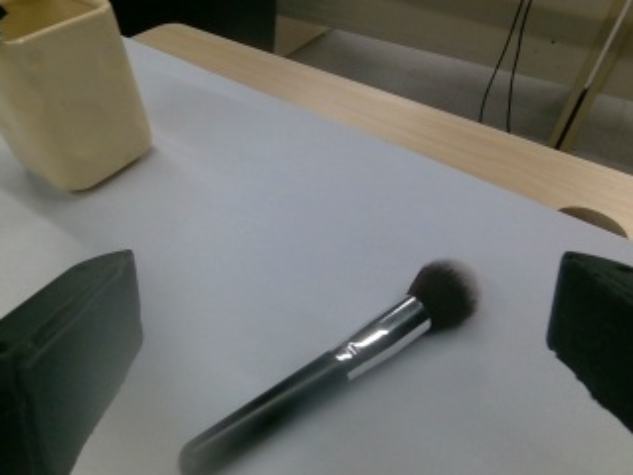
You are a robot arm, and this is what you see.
What depth does the camera see point (60, 297) at, in centimetres? A rough figure will do. Spell it out.

seven centimetres

I need to know which is nearer the camera, point (529, 36) or point (507, 309).

point (507, 309)

Please compute the straight-line distance between point (529, 36) and point (366, 285). (in centimetres) A rough figure will do. Spell it out.

one hundred twenty-four centimetres

